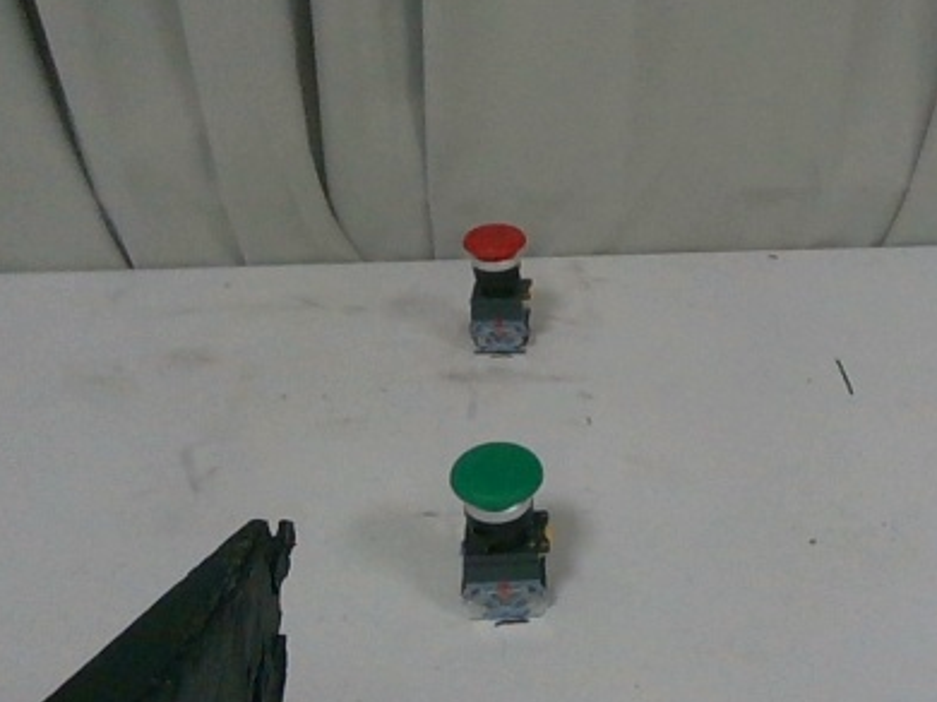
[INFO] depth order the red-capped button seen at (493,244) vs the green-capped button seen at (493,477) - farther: the red-capped button
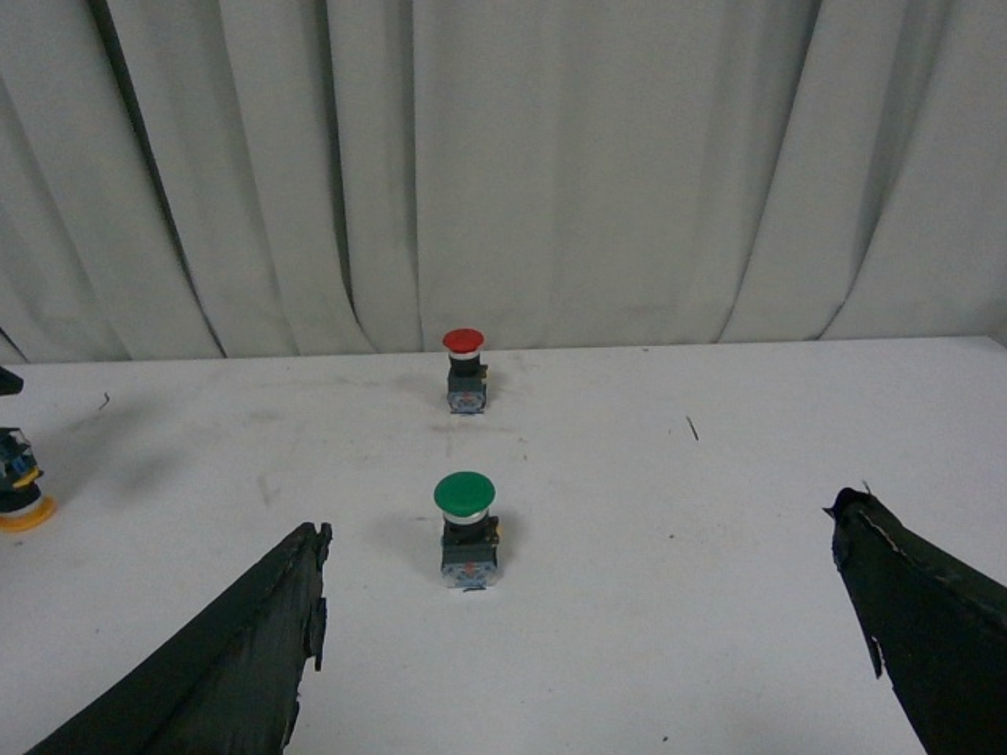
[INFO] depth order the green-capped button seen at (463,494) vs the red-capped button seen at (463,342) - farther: the red-capped button
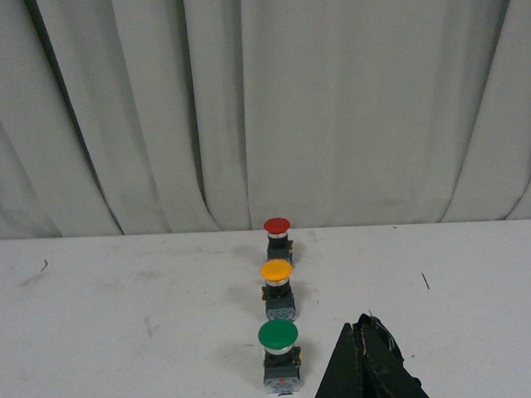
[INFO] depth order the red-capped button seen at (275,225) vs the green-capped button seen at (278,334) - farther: the red-capped button
